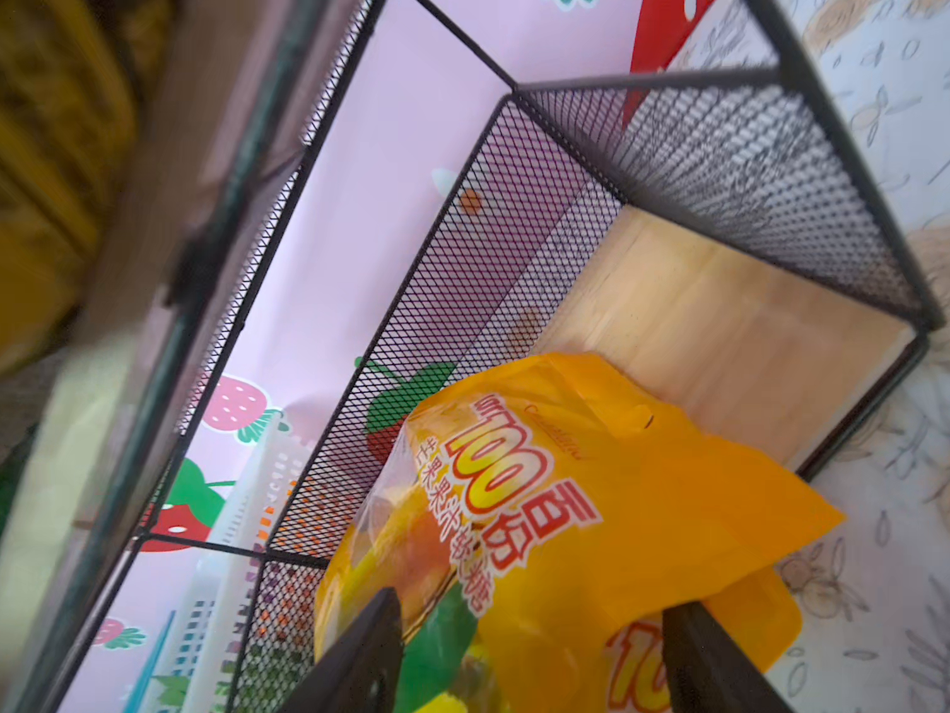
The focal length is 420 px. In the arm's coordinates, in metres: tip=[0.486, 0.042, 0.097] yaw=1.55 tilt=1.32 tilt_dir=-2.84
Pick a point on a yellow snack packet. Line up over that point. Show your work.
Yellow snack packet: at (596, 532)
Spot straight below the gripper: (527, 610)
Offset right in the image: about 0.020 m
Offset up in the image: about 0.011 m
Image right, in the arm's axes = (cos(yaw), sin(yaw)) = (cos(1.55), sin(1.55)) = (0.021, 1.000)
Image up, in the arm's axes = (-sin(yaw), cos(yaw)) = (-1.000, 0.021)
Move = offset right * image right + offset up * image up = 0.020 * (0.021, 1.000) + 0.011 * (-1.000, 0.021) = (-0.011, 0.020) m
Goal = tip + move = (0.486, 0.042) + (-0.011, 0.020) = (0.475, 0.062) m
Distance to move = sqrt((-0.011)^2 + 0.020^2) = 0.023 m
Lined up before the move (within 0.02 m)? 0.023 >= 0.02, so no
